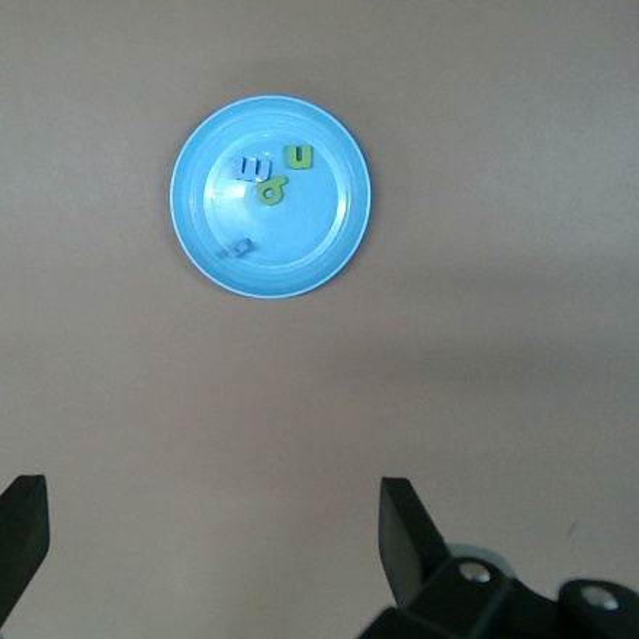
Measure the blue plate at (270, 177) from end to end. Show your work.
Physical span ≈ 19.9 cm
Opposite edges: (270, 96), (270, 298)
Span in the image = 298 − 96 = 202 px
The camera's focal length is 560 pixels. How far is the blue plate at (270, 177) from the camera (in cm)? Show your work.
Distance = focal length × physical span / span in the image = 560 × 19.9 / 202 = 55.2 cm
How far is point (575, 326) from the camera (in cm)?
57.7
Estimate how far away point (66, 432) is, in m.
0.634
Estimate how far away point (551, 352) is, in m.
0.582
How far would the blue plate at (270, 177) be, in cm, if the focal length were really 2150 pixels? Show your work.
Distance = focal length × physical span / span in the image = 2150 × 19.9 / 202 = 211.8 cm
